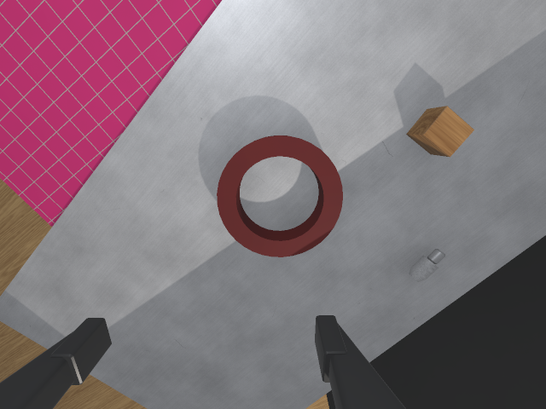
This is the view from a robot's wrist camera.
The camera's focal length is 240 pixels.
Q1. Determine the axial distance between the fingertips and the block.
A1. 118 mm

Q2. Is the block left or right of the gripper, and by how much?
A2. 158 mm right

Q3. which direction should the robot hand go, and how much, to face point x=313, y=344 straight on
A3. 73 mm right, 163 mm down

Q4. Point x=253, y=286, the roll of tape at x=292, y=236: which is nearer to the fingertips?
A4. the roll of tape

